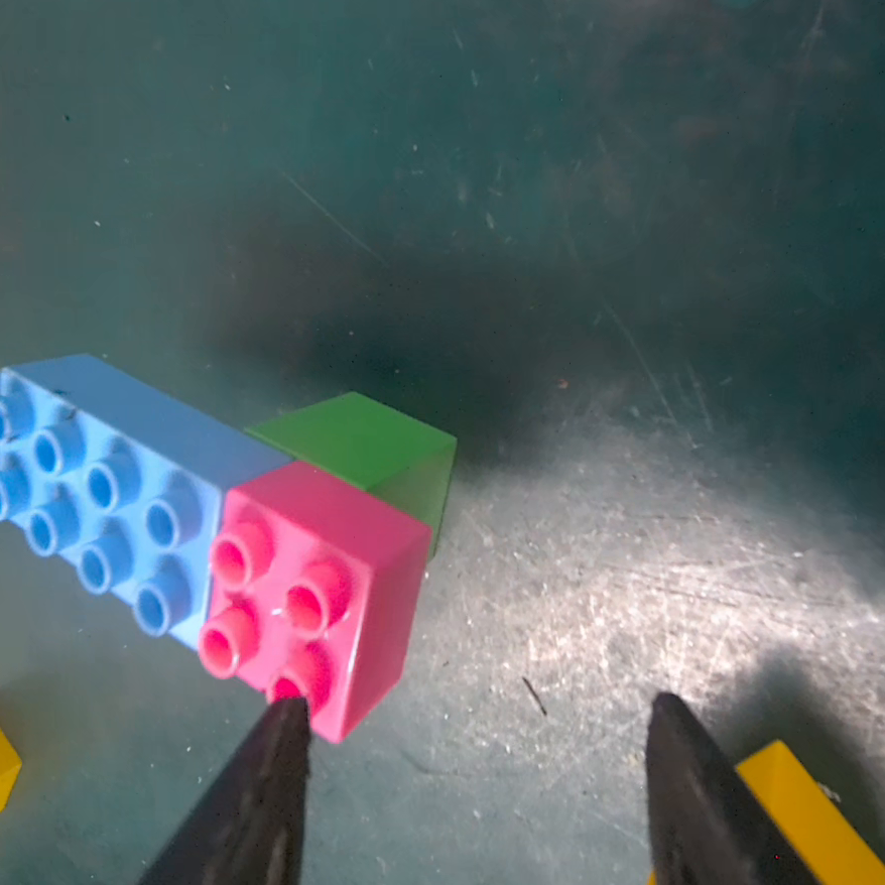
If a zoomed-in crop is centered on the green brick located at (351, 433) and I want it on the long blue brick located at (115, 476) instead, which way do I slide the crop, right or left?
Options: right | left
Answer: left
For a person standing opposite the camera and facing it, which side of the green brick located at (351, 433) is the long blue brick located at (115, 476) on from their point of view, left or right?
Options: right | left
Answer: right
